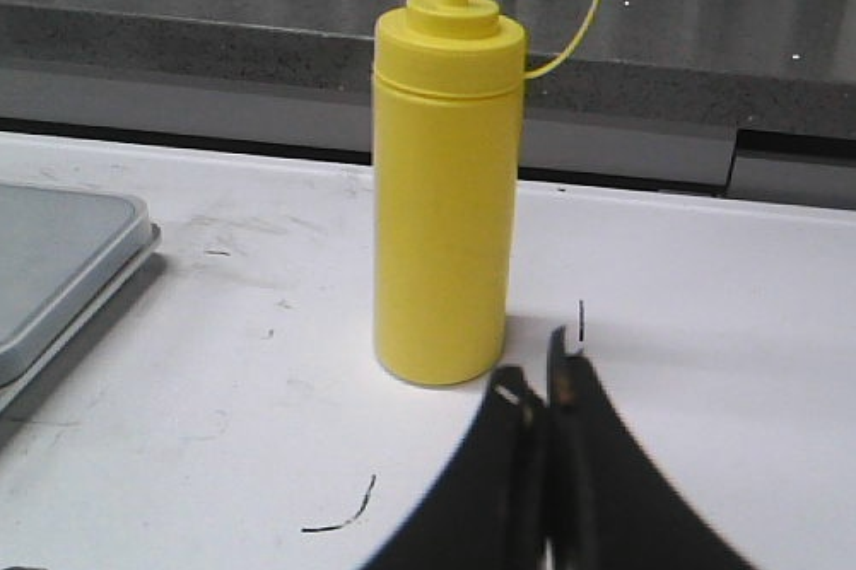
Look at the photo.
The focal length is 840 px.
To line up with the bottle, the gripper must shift left.
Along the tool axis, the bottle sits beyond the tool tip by 22 centimeters.
